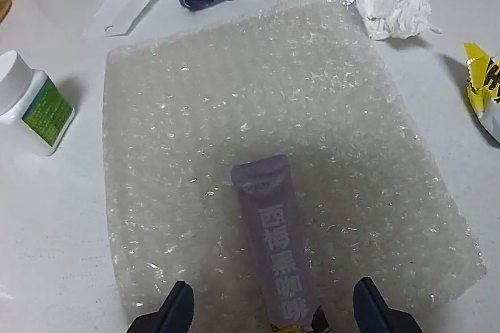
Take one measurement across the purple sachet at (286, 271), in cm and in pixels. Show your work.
Actual span ≈ 2.2 cm
Edges: (258, 279), (310, 266)
Span in pixels = sqrt((310 - 258)^2 + (279 - 266)^2) = 54 px
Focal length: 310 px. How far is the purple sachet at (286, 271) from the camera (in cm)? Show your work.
Depth = focal length * actual span / span in pixels = 310 * 2.2 / 54 = 12.6 cm
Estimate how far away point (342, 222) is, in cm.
14.5
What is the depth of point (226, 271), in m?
0.139
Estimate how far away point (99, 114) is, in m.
0.171
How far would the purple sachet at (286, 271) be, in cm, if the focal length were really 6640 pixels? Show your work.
Depth = focal length * actual span / span in pixels = 6640 * 2.2 / 54 = 270.5 cm
